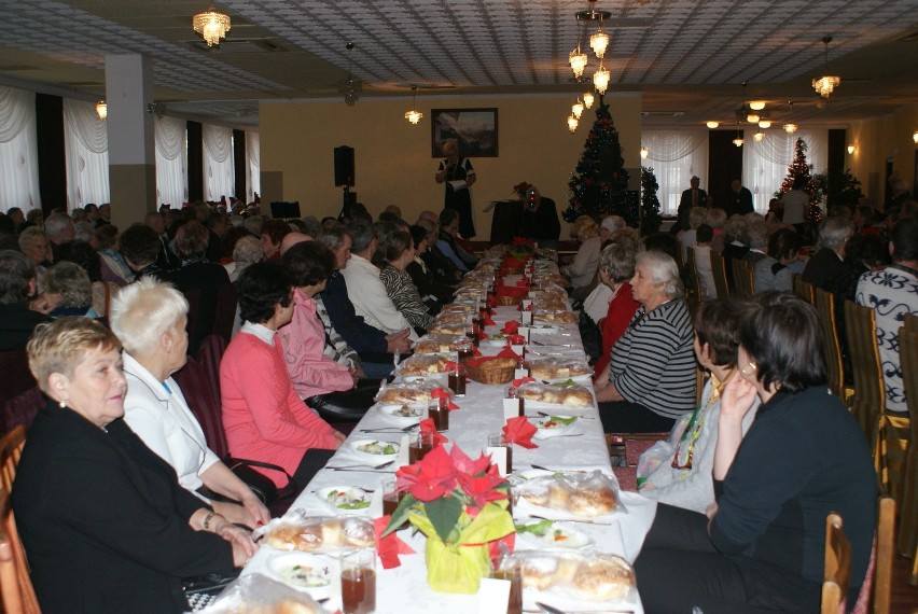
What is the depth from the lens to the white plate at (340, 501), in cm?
231.1
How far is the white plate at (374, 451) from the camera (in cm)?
268.8
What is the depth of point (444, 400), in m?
3.043
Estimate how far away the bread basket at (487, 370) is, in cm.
370.1
